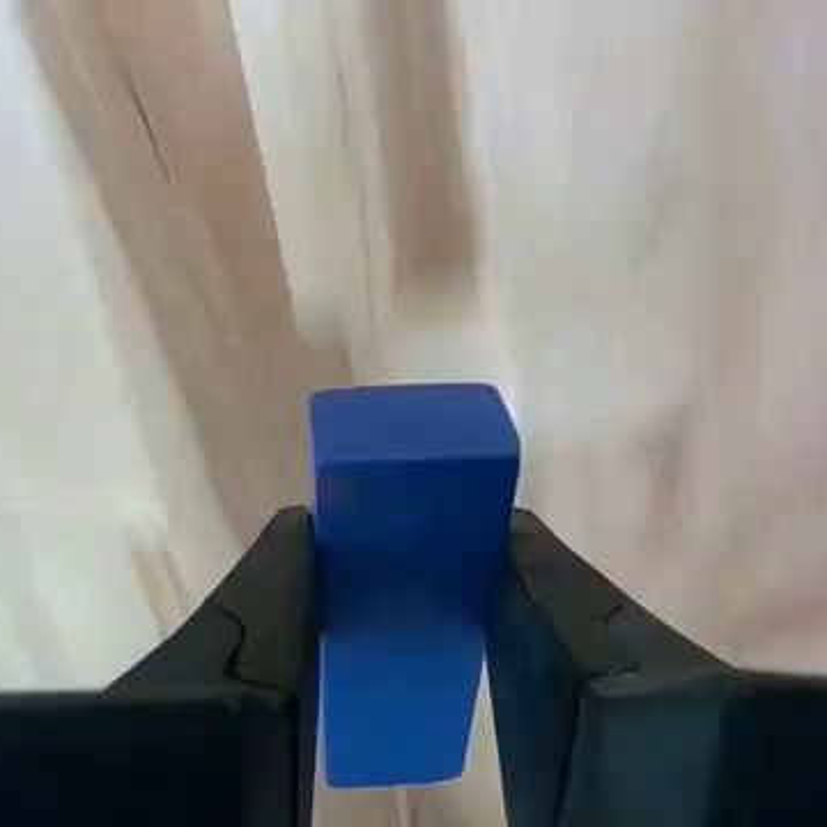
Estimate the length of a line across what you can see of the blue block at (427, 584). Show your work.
Physical size ~ 2.0 cm
Edges: (319, 587), (501, 583)
Apparent size = sqrt((501 - 319)**2 + (587 - 583)**2) = 182 px
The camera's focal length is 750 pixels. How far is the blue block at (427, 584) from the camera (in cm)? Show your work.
Distance = focal length * physical size / apparent size = 750 * 2.0 / 182 = 8.2 cm
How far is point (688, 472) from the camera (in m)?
0.181
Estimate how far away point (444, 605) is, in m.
0.090
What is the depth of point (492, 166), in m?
0.155
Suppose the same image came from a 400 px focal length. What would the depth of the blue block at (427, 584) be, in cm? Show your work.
Distance = focal length * physical size / apparent size = 400 * 2.0 / 182 = 4.4 cm
